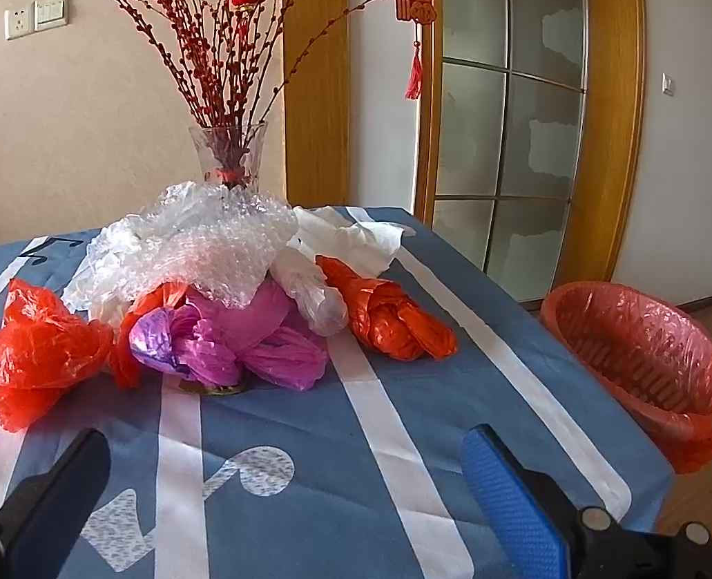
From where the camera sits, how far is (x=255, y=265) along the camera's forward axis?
30.0cm

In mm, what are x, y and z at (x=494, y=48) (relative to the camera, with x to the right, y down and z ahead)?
(533, -872, 1312)

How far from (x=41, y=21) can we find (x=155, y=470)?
103.4 cm

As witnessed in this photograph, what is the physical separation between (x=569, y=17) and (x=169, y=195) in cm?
176.9

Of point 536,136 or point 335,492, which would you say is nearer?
point 335,492

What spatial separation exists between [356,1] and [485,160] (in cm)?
82.4

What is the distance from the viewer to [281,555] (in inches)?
7.00

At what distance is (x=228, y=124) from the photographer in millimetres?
618

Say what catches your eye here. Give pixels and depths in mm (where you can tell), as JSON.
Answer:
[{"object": "tassel", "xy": [414, 75], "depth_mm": 538}, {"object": "knotted orange bag", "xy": [391, 316], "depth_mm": 329}, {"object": "blue cloth", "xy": [264, 527], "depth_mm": 191}, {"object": "table", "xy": [291, 555], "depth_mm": 179}, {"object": "clear glass vase", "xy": [227, 159]}]

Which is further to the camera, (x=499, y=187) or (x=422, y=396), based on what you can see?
(x=499, y=187)

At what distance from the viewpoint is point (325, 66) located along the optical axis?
90.8 cm

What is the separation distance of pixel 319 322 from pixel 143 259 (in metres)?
0.153

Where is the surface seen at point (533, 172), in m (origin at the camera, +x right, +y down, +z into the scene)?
(0.743, -0.481, 1.602)

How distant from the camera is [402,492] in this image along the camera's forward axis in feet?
0.723

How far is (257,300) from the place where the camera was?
0.300 metres

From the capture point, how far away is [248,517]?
0.641ft

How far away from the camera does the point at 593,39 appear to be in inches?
53.32

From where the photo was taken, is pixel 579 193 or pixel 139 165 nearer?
pixel 139 165
